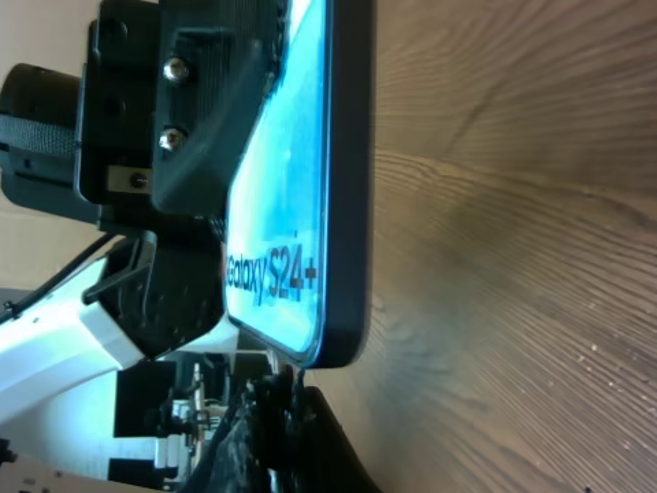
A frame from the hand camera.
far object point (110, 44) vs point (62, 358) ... point (62, 358)
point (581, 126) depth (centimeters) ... 27.6
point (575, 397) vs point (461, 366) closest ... point (575, 397)
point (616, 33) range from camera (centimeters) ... 26.0
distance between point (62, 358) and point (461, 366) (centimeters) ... 28.6
